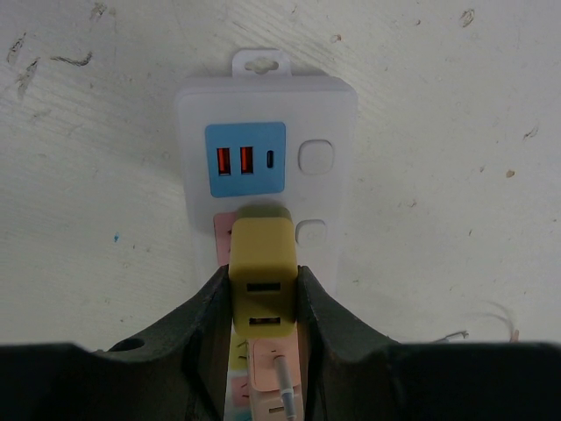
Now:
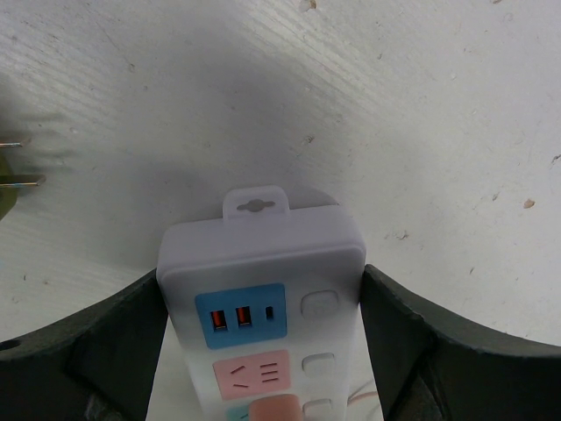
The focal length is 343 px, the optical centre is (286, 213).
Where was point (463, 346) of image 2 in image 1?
on the gripper
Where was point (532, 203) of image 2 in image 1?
[512, 173]
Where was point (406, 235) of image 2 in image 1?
[414, 203]
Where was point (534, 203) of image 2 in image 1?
[514, 172]
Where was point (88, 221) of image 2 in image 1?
[182, 200]
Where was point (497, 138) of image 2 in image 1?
[478, 122]
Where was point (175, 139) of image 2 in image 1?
hidden
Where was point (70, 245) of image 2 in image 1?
[168, 219]
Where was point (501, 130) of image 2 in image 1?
[480, 116]
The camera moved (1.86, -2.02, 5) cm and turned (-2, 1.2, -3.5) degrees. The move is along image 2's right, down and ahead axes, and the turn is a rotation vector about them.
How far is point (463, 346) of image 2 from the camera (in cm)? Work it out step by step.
Same point in image 1: it moves with the camera, so can't triangulate
Depth by eye ≈ 6.6 cm
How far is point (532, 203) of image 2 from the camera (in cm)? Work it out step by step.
Same point in image 1: (512, 173)
Lens distortion: small
Without the rotation = (512, 173) rotated by (2, -1.2, 3.5) degrees = (505, 175)
Disparity in y = 175 - 203 = -28 px
Pixels from centre = 175 - 213 = -38 px
Depth = (focal length · move down - pixels from centre · move ahead) / disparity = (343 · (-2.02) - (-38) · 5) / (-28) = (-692.86 - (-190)) / (-28) = -502.86 / (-28) = 18.0 cm
